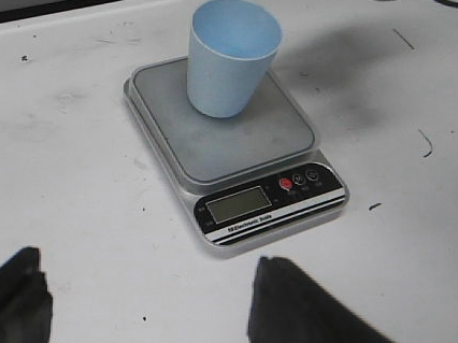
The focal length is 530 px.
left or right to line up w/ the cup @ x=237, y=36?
right
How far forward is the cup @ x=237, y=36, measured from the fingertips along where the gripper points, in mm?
371 mm
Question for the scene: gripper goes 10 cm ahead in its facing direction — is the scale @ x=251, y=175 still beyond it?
yes
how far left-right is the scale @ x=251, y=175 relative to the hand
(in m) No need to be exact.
right by 0.08 m
